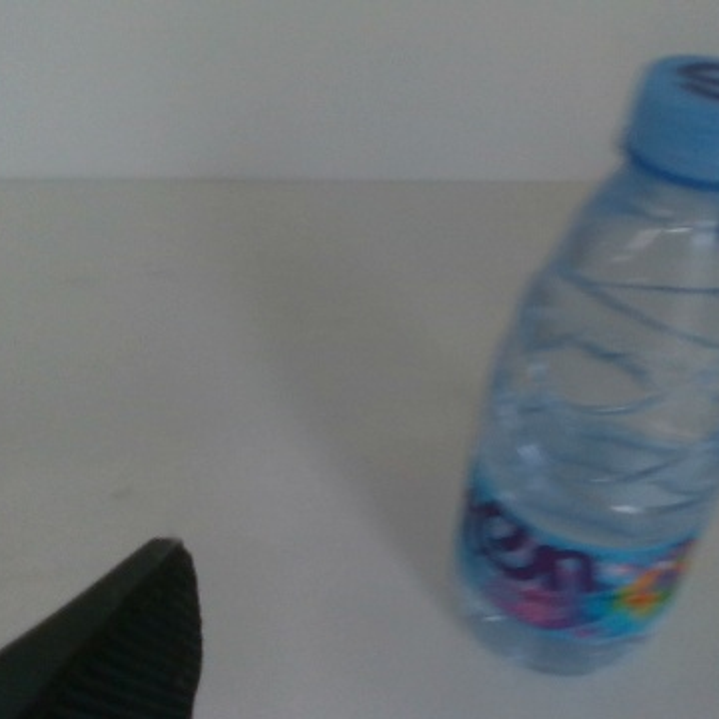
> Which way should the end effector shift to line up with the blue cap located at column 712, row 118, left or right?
I'd say right.
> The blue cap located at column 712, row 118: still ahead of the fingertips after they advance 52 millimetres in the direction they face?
yes
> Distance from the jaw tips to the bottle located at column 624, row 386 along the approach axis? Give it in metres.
About 0.082 metres, forward only.
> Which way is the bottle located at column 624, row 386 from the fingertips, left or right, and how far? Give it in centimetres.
3.7 centimetres right.
